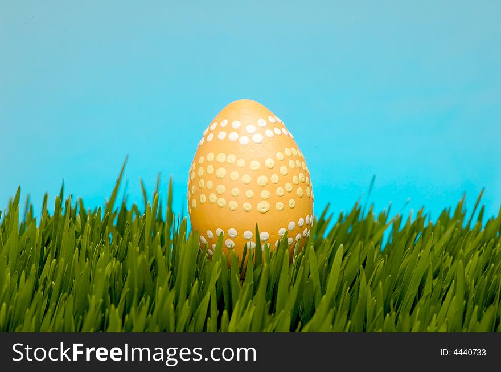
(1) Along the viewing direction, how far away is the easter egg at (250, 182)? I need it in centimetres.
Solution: 25.9 cm.
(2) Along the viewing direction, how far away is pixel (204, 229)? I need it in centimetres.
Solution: 26.6 cm.
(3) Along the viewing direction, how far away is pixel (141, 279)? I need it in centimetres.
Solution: 23.9 cm.
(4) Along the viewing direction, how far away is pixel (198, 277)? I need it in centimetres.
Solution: 25.8 cm.
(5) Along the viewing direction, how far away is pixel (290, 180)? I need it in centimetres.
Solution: 26.3 cm.
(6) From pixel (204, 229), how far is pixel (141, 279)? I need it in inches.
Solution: 1.4 in.
